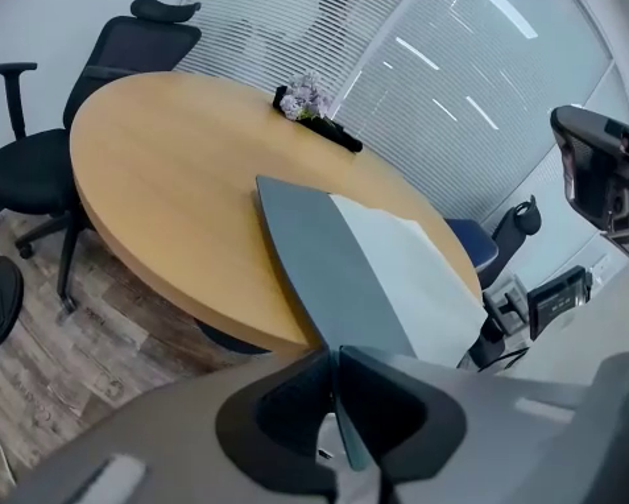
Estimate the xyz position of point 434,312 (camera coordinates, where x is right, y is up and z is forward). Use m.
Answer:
(0.120, -0.062, 0.175)

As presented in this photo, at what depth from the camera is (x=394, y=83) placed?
70.2 cm

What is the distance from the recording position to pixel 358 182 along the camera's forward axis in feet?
1.187

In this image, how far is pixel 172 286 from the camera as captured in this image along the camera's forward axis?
0.089 metres

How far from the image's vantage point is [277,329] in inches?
4.02

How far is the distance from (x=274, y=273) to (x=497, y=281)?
187.3 centimetres

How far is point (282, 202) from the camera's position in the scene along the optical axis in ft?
0.547

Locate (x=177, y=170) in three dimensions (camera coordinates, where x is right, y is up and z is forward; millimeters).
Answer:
(-117, 67, 144)

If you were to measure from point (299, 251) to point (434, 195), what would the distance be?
1.140 m

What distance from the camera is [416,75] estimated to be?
0.654 meters

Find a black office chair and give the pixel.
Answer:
(129, 56)

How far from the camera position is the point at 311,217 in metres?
0.173

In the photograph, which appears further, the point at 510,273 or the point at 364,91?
the point at 510,273

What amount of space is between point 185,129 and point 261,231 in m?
0.182

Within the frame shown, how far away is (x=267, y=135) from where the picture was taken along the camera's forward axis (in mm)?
306

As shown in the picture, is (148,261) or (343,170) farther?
(343,170)

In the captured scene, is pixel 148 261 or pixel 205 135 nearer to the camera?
pixel 148 261

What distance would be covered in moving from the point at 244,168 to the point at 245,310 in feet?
0.522
